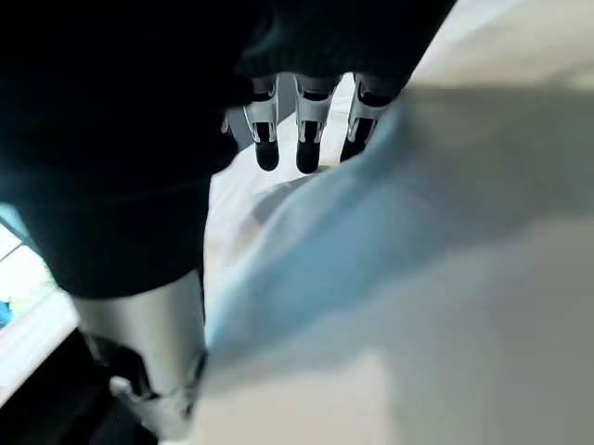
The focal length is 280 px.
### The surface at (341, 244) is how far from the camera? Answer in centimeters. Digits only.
13.4

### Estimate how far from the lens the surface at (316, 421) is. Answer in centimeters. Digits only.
9.2

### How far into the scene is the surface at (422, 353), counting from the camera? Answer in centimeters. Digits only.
9.4

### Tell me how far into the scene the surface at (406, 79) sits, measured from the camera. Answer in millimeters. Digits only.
125

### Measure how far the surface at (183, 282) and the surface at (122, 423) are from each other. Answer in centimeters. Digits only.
8.6

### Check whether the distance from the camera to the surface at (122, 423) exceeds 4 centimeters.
Yes.

